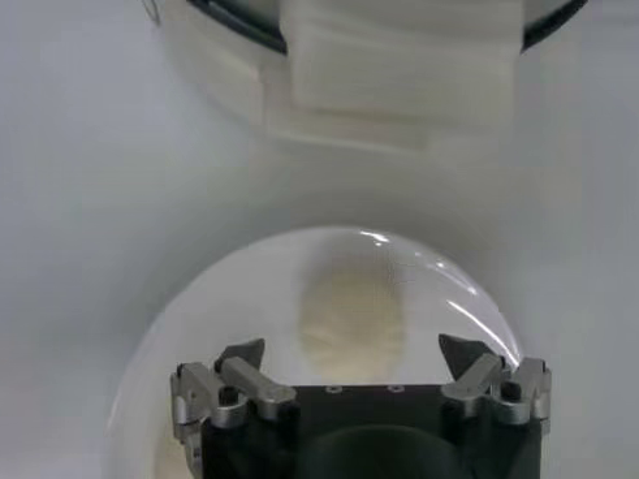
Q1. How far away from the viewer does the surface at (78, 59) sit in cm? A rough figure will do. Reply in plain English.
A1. The surface at (78, 59) sits about 32 cm away.

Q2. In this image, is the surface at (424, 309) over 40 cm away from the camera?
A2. No

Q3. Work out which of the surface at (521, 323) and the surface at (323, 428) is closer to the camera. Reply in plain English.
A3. The surface at (323, 428), by the look of it.

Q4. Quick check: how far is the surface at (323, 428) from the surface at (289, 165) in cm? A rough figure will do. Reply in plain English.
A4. Straight line: 23 cm.

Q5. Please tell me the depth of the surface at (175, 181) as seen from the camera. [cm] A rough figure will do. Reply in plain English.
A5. I'd say 32 cm.

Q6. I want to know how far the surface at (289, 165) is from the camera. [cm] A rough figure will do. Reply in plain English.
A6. I'd estimate 33 cm.

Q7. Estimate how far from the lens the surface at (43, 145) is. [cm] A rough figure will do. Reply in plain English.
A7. 31 cm.

